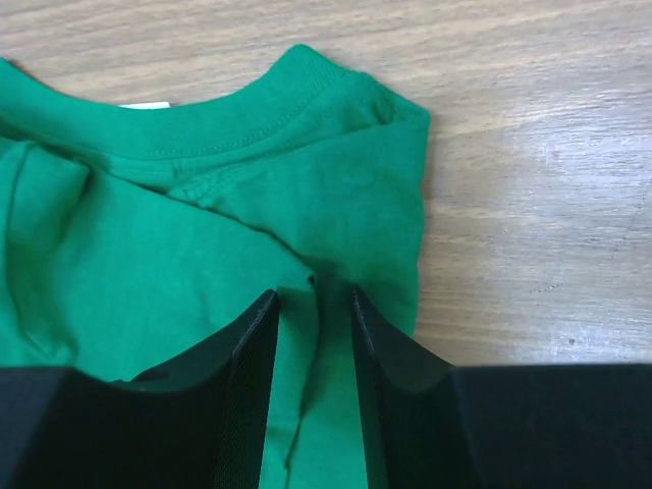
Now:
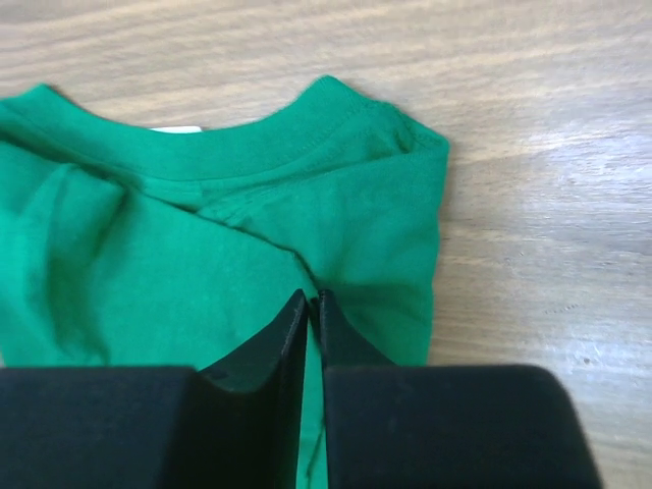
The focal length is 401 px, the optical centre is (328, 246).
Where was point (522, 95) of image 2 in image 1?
[505, 64]
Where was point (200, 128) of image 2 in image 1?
[169, 104]
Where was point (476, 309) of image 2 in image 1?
[458, 289]
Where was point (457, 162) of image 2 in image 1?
[438, 136]
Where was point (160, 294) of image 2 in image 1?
[131, 280]
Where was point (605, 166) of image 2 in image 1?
[590, 138]
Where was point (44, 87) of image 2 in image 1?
[4, 62]
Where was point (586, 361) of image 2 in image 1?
[571, 341]
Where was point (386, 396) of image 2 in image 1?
on the gripper
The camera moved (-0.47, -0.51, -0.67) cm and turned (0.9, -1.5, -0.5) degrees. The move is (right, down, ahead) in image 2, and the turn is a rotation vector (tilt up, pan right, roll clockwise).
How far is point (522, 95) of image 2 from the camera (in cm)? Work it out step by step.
In image 1: (505, 64)
Lens distortion: small
With the camera's turn undone = (505, 64) rotated by (-0.9, 1.5, 0.5) degrees = (518, 71)
Disparity in y = 71 - 95 = -24 px
Pixels from centre = 71 - 246 = -175 px
Depth = (focal length × move down - pixels from centre × move ahead) / disparity = (401 × (-0.51) - (-175) × (-0.67)) / (-24) = (-204.51 - 117.25) / (-24) = -321.76 / (-24) = 13.4 cm
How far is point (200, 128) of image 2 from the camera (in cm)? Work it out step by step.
In image 1: (169, 104)
Lens distortion: small
With the camera's turn undone = (169, 104) rotated by (-0.9, 1.5, 0.5) degrees = (183, 111)
Disparity in x = 183 - 200 = -17 px
Pixels from centre = 183 - 328 = -145 px
Depth = (focal length × move right - pixels from centre × move ahead) / disparity = (401 × (-0.47) - (-145) × (-0.67)) / (-17) = (-188.47 - 97.15) / (-17) = -285.62 / (-17) = 16.8 cm
